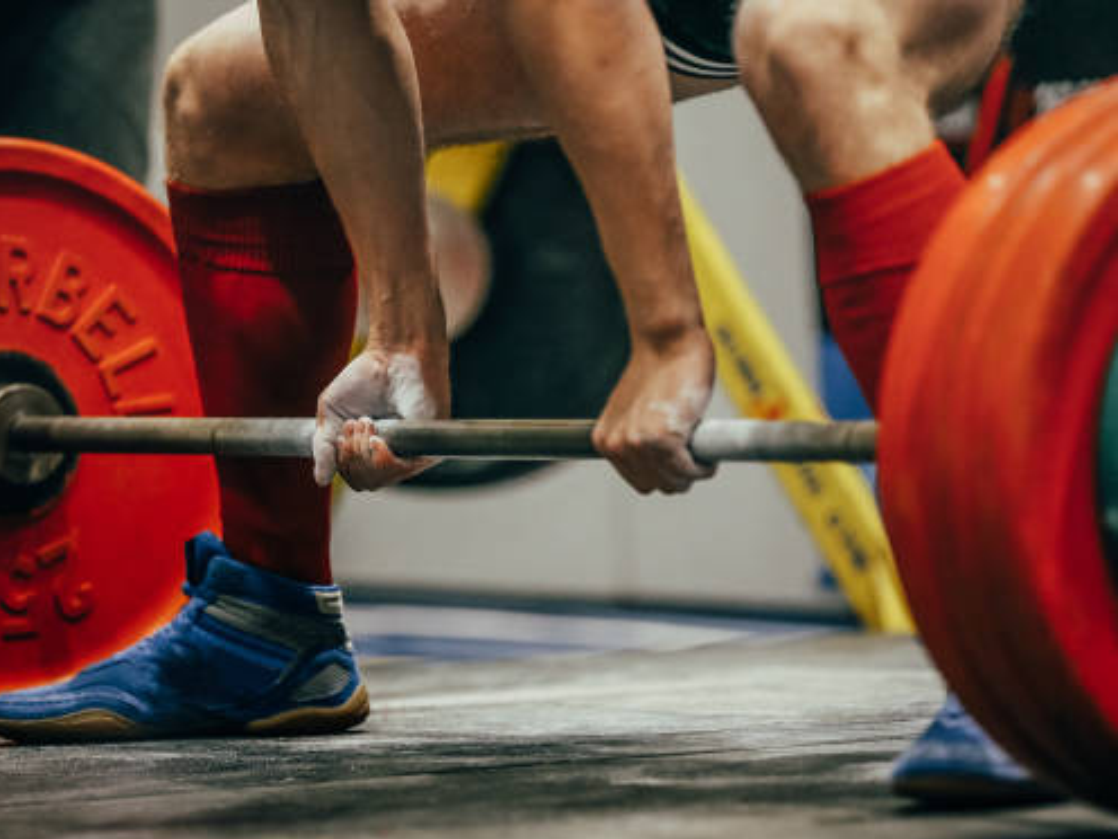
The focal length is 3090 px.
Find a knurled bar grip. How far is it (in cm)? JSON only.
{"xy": [433, 436], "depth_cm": 213.6}
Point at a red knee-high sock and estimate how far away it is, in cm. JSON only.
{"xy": [269, 350], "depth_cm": 240.6}
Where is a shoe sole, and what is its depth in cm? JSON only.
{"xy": [140, 731], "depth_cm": 236.0}
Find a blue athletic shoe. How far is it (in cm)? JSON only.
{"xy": [208, 668], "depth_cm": 237.9}
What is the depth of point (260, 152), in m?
2.37
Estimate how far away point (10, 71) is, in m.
2.88
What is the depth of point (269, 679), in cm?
238.0
